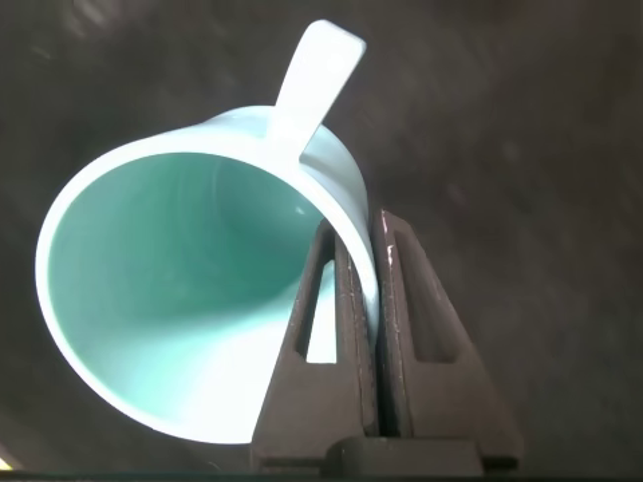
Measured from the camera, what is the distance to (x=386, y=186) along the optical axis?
257 millimetres

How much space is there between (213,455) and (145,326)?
205mm

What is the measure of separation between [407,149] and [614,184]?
4.40 inches

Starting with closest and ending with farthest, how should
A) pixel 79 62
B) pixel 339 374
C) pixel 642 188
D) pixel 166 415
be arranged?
pixel 339 374, pixel 166 415, pixel 642 188, pixel 79 62

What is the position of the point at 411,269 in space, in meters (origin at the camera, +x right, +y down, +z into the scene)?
(0.021, 0.007, 0.100)

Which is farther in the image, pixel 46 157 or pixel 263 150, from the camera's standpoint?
pixel 46 157

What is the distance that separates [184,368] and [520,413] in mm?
204

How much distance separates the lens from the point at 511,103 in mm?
239

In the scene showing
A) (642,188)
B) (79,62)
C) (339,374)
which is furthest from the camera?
(79,62)

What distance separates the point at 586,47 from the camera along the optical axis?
229 millimetres

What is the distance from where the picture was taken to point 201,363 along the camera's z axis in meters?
0.132

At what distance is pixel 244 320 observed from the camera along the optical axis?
15.2 centimetres

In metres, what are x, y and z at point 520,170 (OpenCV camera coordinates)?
(0.111, -0.039, 0.240)

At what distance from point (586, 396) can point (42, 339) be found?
36.4 cm

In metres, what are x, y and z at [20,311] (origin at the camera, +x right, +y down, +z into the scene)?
(-0.224, 0.053, 0.325)

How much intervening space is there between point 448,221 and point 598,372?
117mm

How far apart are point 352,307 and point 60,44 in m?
0.325

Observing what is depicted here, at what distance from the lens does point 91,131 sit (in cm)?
30.2

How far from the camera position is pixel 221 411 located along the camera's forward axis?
4.63 inches

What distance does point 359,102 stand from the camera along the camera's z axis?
25.9 centimetres

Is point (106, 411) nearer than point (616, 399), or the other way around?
point (616, 399)

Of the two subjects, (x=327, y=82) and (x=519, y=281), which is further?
(x=519, y=281)

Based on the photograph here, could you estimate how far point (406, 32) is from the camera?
251mm
